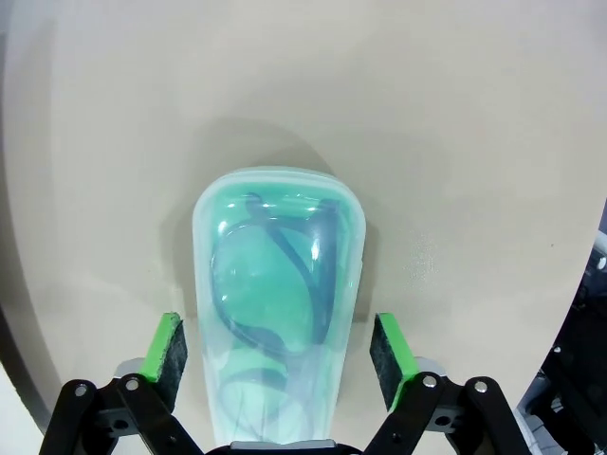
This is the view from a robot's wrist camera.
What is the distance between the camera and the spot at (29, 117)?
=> 0.120 metres
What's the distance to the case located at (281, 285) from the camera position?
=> 0.129 metres
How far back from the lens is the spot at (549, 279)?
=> 0.161 metres
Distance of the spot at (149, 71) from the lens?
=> 0.118 metres
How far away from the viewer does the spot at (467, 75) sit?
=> 0.123 metres
